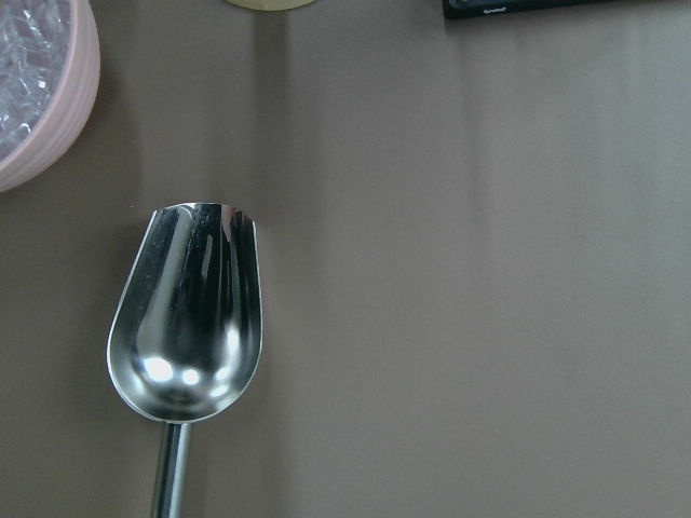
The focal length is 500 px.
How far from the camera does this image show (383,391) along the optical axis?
36.2cm

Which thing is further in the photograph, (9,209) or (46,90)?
(9,209)

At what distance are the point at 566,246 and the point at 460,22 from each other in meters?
0.183

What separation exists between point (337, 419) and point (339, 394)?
0.018 metres

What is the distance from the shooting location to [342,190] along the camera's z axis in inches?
14.38

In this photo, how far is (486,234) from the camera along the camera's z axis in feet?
1.200

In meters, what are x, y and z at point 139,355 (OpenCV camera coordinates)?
(-0.134, 0.064, 0.324)

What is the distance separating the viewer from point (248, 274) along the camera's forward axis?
347mm

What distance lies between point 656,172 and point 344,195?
0.232 m

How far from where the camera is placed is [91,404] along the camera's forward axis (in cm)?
35.9

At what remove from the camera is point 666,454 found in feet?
1.195

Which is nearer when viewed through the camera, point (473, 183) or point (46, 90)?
point (46, 90)

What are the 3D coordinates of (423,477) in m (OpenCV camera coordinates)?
(0.056, 0.159, 0.361)

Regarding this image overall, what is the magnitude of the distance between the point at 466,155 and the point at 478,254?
0.239 ft

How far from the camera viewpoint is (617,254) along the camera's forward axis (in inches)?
14.45

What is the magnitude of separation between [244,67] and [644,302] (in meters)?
0.341

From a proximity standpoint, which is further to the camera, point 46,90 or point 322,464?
point 322,464

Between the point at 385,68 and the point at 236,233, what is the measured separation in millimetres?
163

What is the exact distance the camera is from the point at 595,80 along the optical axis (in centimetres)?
37.0

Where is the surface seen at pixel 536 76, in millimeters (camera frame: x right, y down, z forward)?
(140, -134, 369)

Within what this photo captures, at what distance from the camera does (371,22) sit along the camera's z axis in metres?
0.368
